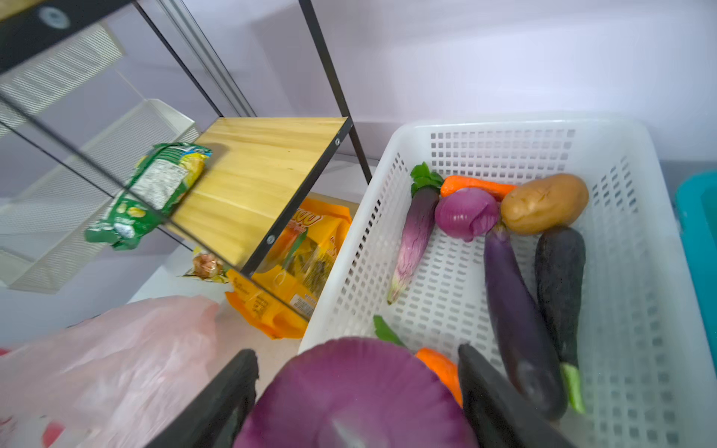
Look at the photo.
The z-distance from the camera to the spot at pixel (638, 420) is 6.6 in.
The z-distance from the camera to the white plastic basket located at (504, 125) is 12.4 in.
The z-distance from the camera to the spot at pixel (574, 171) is 12.0 in.
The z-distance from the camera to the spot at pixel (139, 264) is 21.9 in.
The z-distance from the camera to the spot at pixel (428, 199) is 14.0 in.
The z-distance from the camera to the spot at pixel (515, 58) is 11.2 in.
